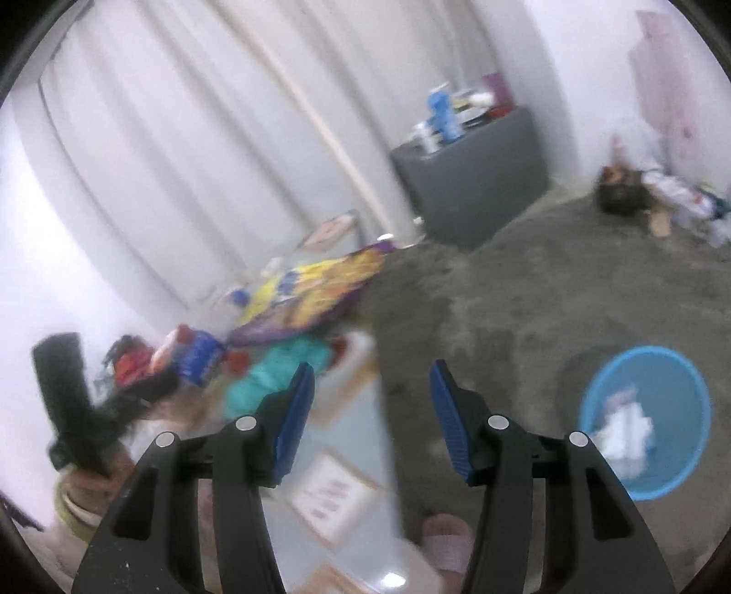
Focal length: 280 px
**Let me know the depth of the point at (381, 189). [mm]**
1043 millimeters

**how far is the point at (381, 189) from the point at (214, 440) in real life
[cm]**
109.1 centimeters

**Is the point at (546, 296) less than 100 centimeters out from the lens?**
yes

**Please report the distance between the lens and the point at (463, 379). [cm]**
61.5 centimeters

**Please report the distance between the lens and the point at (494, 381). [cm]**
57.1 centimeters

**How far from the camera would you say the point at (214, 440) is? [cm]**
6.3 centimeters

